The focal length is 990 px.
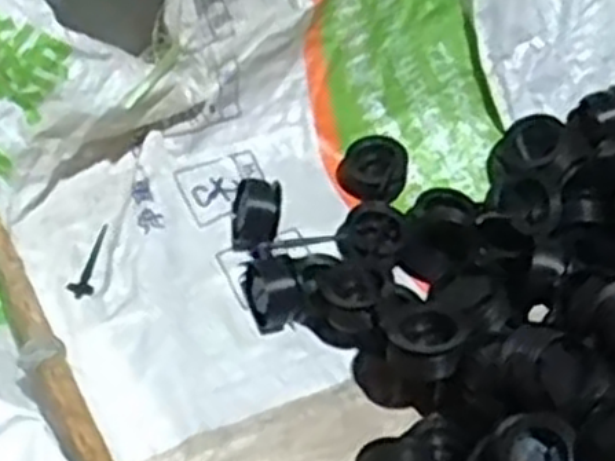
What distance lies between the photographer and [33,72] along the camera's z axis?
0.780 m

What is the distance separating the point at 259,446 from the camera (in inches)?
29.15

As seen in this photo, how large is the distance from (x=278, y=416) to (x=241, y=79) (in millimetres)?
315

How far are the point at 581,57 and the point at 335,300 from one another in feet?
1.143

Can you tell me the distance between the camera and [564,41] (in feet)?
3.032

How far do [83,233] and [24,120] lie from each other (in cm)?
10.7

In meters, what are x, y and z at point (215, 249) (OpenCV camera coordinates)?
(-0.079, 0.017, 0.847)

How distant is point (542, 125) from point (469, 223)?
0.135 m

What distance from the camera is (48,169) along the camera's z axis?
2.692ft

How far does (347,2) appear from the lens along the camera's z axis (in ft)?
3.047

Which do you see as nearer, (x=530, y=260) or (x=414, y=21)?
(x=530, y=260)

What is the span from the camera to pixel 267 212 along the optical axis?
0.824 metres

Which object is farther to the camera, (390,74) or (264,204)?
(390,74)

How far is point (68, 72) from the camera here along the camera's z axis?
0.788 metres

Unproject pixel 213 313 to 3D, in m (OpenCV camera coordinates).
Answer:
(-0.077, 0.068, 0.808)

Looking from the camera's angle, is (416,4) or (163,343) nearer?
(163,343)

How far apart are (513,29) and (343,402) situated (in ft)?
1.249

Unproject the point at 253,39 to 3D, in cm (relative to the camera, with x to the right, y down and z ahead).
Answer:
(-4.9, -17.0, 89.5)

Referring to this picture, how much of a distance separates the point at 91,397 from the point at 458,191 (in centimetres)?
37.4

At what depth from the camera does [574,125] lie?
2.980ft

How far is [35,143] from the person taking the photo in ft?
2.658
